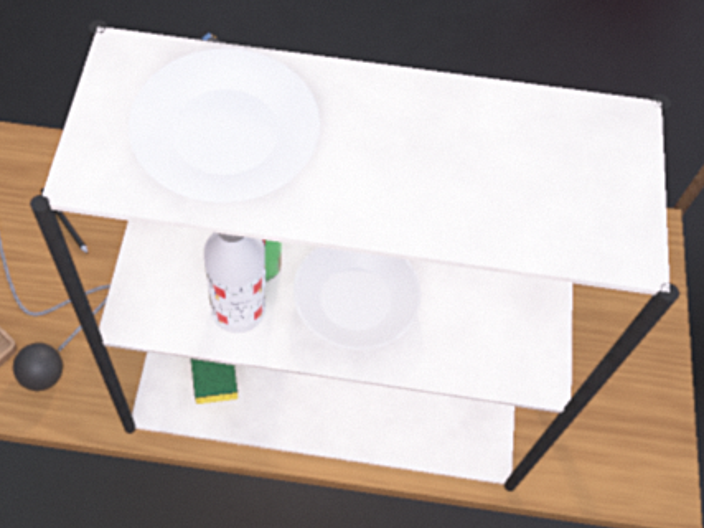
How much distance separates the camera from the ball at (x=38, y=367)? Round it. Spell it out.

one hundred twenty-one centimetres

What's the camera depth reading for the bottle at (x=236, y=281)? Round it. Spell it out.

ninety-one centimetres

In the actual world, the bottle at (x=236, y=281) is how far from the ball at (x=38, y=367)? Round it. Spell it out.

forty-four centimetres

